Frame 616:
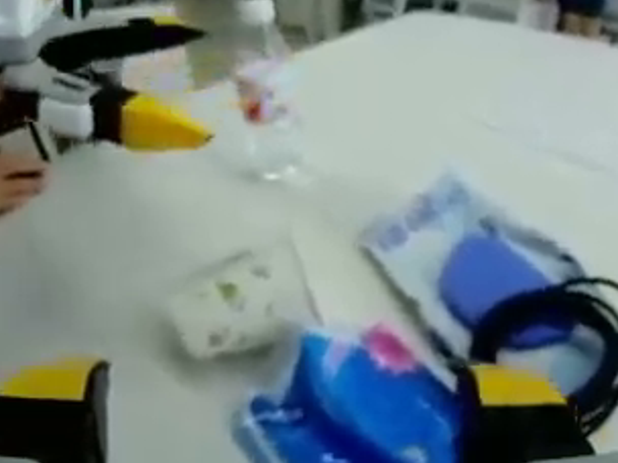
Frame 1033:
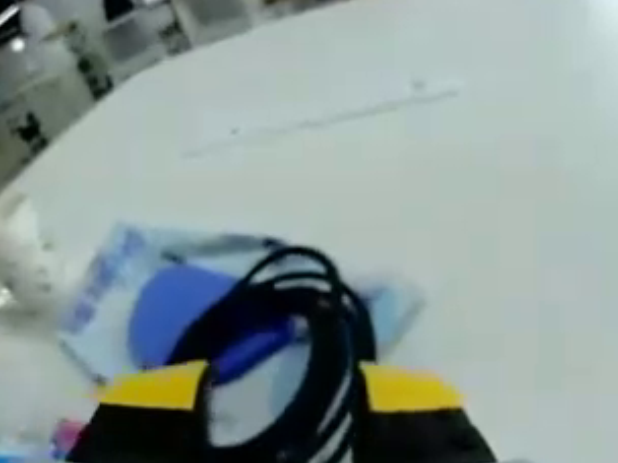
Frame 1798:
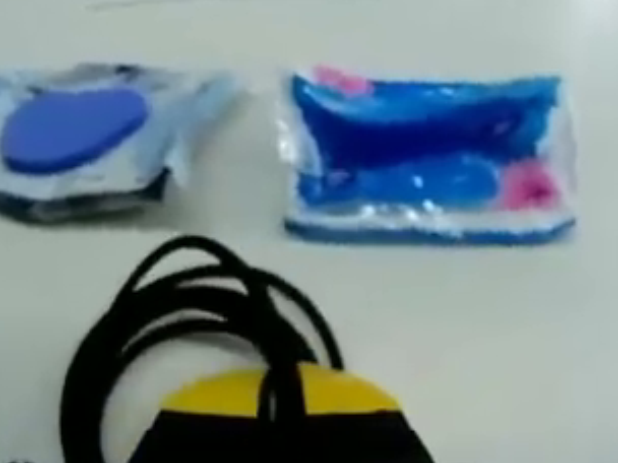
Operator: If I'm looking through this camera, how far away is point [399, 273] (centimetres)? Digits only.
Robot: 16.9
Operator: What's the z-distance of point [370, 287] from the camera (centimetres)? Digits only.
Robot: 16.7
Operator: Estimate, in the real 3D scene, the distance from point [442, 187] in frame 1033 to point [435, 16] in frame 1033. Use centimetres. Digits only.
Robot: 40.2
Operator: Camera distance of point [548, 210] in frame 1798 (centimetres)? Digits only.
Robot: 17.9
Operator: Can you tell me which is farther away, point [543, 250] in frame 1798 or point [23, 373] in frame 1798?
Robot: point [543, 250] in frame 1798
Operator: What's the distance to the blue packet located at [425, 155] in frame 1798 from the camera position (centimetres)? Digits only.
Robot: 19.1
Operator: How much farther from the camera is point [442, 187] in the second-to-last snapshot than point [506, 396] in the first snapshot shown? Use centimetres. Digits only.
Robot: 17.8
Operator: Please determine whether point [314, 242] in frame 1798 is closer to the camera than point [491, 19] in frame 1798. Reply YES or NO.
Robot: YES
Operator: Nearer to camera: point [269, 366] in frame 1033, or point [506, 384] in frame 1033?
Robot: point [506, 384] in frame 1033
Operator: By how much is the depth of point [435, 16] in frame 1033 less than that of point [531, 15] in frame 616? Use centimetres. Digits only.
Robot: 152.4
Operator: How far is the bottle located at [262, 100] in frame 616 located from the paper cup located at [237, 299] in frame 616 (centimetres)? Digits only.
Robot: 20.6
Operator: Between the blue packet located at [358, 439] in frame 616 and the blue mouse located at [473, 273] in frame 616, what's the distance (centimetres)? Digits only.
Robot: 14.9
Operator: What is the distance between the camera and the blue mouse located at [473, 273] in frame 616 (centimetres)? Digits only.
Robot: 28.8
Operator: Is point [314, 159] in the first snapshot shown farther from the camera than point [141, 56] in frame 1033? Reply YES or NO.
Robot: NO
